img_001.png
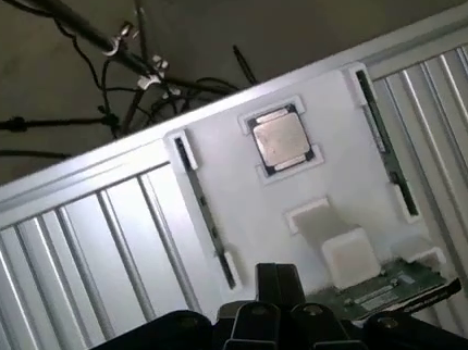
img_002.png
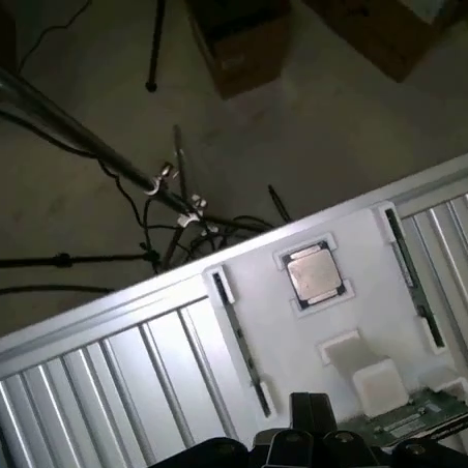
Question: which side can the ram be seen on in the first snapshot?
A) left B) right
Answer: B

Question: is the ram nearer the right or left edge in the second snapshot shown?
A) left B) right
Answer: B

